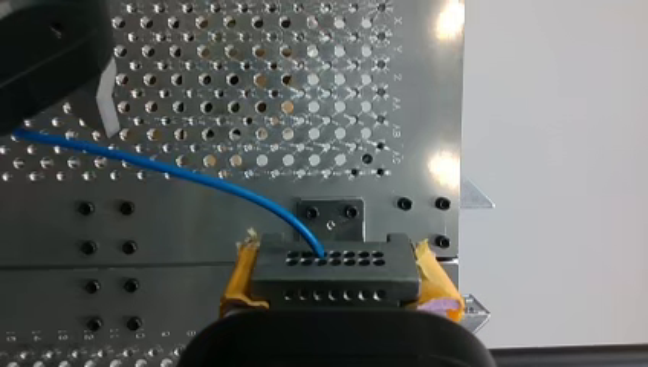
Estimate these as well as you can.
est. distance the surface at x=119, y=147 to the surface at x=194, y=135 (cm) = 5.6
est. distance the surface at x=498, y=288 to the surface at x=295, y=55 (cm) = 25.7
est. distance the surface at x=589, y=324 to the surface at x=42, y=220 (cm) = 46.3
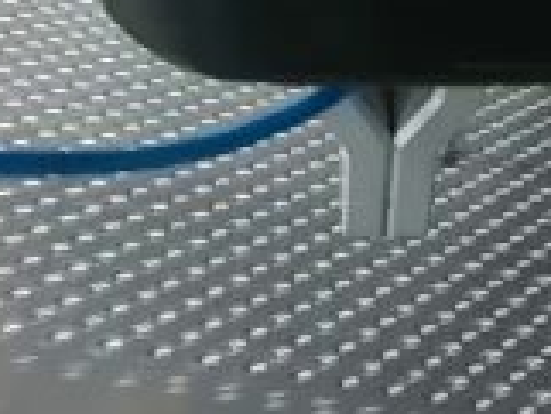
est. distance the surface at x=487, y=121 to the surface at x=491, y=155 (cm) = 3.9
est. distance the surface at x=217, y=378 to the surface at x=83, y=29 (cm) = 26.4
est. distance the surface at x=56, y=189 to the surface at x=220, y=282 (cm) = 9.0
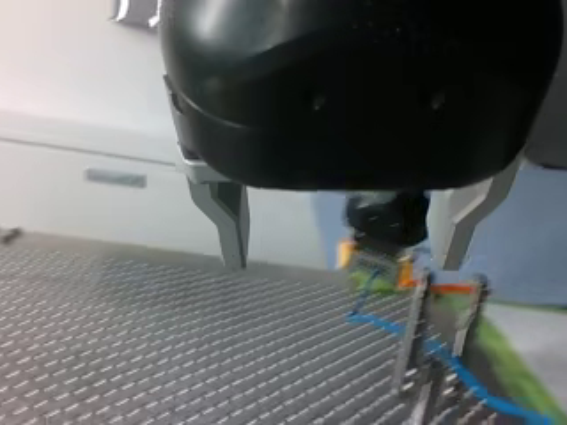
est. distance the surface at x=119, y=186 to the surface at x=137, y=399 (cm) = 79.2
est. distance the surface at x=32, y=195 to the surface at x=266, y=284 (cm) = 69.0
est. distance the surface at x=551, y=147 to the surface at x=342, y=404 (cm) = 106.0
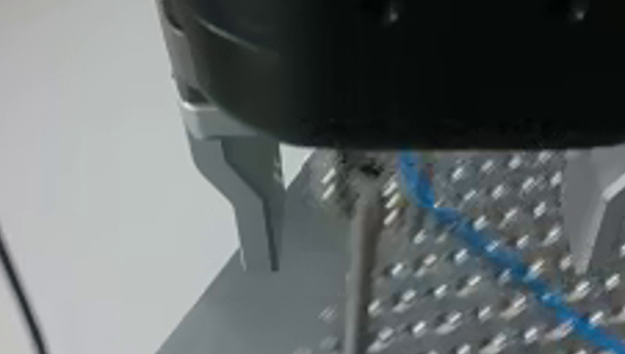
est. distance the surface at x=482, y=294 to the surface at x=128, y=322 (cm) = 16.0
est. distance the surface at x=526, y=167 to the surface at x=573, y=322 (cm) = 8.1
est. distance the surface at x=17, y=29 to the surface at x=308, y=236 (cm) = 24.5
